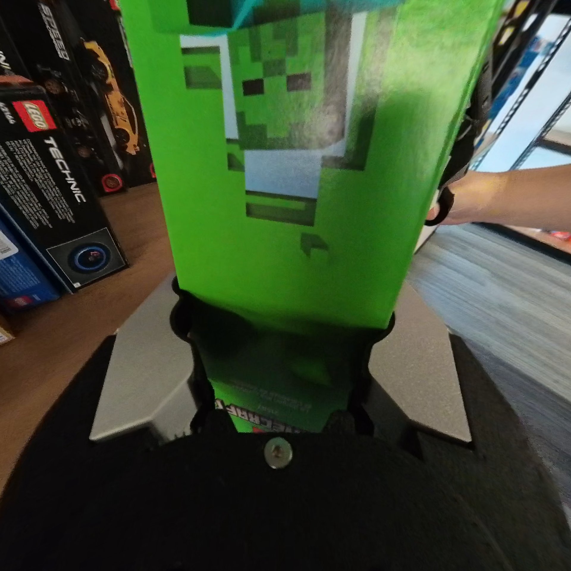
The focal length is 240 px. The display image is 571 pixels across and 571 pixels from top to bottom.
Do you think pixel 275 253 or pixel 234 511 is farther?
pixel 275 253

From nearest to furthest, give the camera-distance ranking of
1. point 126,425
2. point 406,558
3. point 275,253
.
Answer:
1. point 406,558
2. point 126,425
3. point 275,253

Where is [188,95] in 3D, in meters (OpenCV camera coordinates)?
(-0.027, -0.053, 0.067)

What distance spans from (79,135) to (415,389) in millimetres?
515

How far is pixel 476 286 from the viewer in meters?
1.461

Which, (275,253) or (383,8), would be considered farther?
(275,253)

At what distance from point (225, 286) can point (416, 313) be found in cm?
7.6

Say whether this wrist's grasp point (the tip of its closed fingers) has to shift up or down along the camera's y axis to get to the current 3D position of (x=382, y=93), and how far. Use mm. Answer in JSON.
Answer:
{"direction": "up", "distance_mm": 30}

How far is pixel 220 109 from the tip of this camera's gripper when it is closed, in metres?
0.095

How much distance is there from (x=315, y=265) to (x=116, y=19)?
49.7 cm

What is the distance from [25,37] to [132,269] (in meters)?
0.284

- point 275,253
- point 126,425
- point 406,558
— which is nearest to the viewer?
point 406,558

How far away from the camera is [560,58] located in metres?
1.701

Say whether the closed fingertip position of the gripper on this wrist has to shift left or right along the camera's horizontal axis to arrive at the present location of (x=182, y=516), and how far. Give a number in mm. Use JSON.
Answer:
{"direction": "left", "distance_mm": 17}

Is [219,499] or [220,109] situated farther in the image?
[220,109]

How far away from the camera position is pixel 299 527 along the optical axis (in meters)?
0.041

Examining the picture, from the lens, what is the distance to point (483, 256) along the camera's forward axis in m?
1.708

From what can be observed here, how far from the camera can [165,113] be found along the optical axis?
7.1 cm

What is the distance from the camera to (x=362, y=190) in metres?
0.066

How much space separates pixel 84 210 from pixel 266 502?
314 millimetres

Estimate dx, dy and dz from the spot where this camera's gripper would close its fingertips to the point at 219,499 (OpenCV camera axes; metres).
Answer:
(-0.011, 0.054, -0.109)

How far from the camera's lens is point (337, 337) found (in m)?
0.093

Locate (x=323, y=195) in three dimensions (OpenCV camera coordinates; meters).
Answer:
(0.011, -0.026, 0.069)

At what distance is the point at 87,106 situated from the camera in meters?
0.346

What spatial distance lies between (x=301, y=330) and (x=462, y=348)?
5.5 cm

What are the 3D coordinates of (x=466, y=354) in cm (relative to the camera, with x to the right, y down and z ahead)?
(5.7, 2.2, 7.6)

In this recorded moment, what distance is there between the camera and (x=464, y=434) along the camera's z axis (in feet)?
0.186
